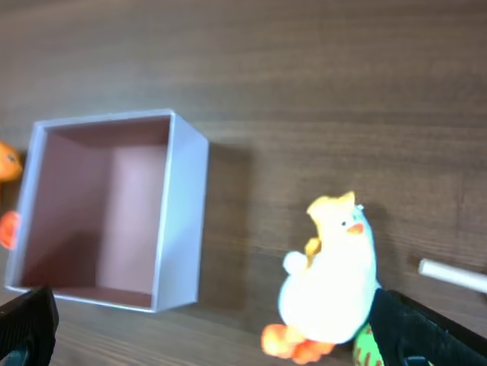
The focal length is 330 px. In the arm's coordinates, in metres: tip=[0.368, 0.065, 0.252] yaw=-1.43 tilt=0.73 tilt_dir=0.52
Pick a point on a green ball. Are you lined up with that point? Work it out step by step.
Green ball: at (362, 351)
Spot straight below the gripper: (298, 277)
Offset right in the image ≈ 0.048 m
Offset up in the image ≈ -0.059 m
Image right, in the arm's axes = (cos(yaw), sin(yaw)) = (cos(-1.43), sin(-1.43)) = (0.140, -0.990)
Image up, in the arm's axes = (-sin(yaw), cos(yaw)) = (0.990, 0.140)
Move = offset right × image right + offset up × image up = 0.048 × (0.140, -0.990) + (-0.059) × (0.990, 0.140) = (-0.052, -0.056) m
Goal = tip + move = (0.368, 0.065) + (-0.052, -0.056) = (0.316, 0.009) m
Distance to move = √((-0.052)² + (-0.056)²) = 0.076 m
Lined up (within 0.02 m)? 0.076 ≥ 0.02, so no
